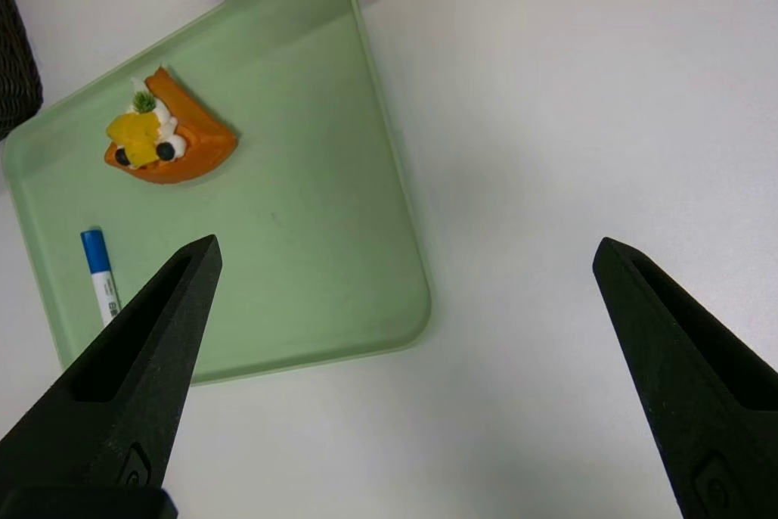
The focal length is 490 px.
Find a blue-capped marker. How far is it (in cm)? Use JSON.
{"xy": [91, 237], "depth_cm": 43.0}
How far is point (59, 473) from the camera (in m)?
0.061
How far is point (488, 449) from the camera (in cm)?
32.9
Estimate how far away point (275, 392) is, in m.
0.392
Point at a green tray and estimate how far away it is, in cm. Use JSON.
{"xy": [300, 203], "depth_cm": 35.8}
